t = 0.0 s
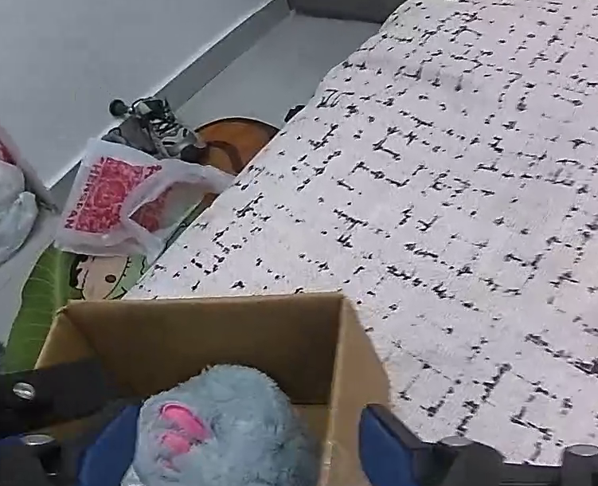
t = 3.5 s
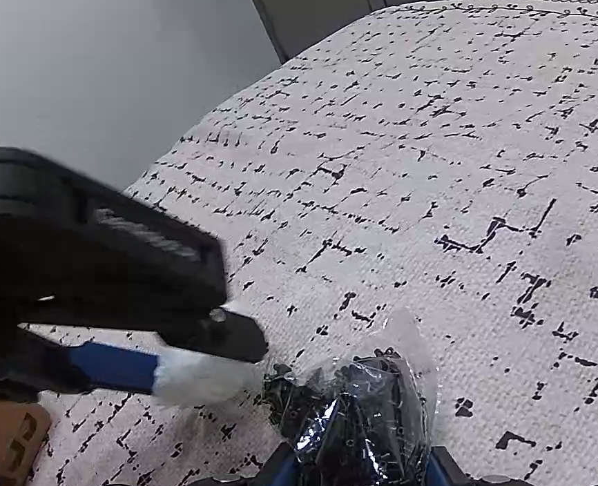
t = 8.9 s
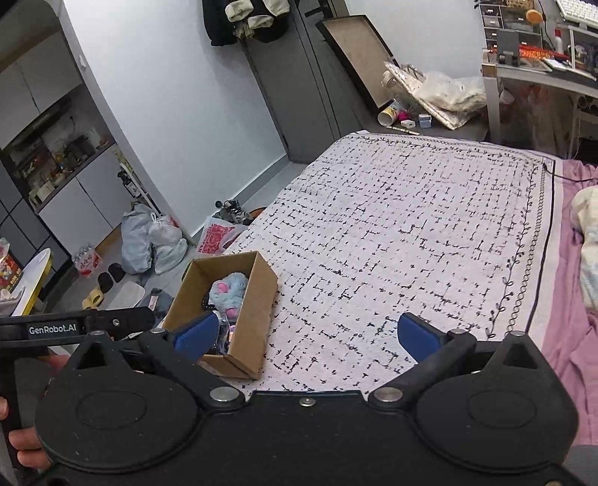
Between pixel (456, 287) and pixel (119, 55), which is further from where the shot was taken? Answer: Pixel (119, 55).
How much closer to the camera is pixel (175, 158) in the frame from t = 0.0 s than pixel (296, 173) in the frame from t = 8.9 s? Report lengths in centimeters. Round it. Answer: 60 centimeters.
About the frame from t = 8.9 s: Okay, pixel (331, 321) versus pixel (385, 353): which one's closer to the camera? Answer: Pixel (385, 353).
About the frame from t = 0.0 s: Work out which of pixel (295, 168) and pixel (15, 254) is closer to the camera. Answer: Pixel (295, 168).
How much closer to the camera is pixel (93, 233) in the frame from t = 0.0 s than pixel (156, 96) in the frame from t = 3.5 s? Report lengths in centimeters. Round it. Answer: 31 centimeters.
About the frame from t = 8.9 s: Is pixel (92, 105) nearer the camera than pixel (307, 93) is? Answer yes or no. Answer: No.
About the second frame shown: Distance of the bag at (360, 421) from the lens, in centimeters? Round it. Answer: 13 centimeters.
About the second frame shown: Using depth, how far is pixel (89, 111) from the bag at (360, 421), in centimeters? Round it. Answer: 137 centimeters.
